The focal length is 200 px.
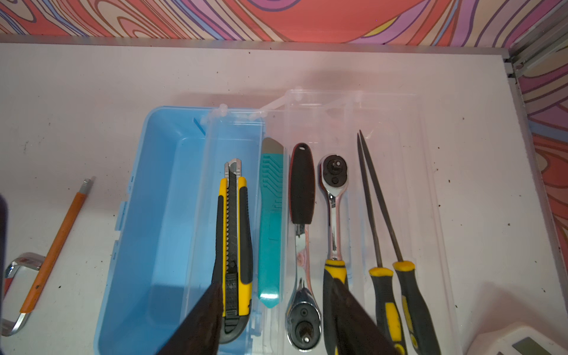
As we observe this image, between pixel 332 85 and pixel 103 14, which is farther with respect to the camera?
pixel 103 14

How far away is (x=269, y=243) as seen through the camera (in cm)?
19.6

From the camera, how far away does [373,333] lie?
6.2 centimetres

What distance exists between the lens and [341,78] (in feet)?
1.12

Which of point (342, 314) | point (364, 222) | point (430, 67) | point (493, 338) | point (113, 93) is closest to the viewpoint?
point (342, 314)

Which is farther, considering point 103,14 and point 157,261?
point 103,14

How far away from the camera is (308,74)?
13.65 inches

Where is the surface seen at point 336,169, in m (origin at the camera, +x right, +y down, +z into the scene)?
(0.055, -0.006, 0.172)

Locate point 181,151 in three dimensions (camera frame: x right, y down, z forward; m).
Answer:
(-0.145, -0.038, 0.319)

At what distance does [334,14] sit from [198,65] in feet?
0.83

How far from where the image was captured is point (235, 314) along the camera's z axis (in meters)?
0.18

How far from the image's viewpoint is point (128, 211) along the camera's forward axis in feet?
0.75

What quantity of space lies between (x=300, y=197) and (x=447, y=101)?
32.5cm

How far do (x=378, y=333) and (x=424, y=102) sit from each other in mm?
371

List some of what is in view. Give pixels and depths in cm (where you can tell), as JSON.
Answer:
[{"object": "yellow-handled ratchet", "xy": [334, 196], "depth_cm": 17.0}, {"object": "black-handled ratchet", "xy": [302, 190], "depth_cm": 17.0}, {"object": "yellow-and-black utility knife", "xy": [233, 245], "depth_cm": 19.7}, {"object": "teal utility knife", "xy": [270, 230], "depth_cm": 19.9}, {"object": "clear lid", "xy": [400, 184]}]

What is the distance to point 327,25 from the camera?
357mm

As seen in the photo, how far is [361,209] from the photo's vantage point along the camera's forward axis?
0.18 metres

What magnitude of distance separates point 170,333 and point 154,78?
38.0 centimetres
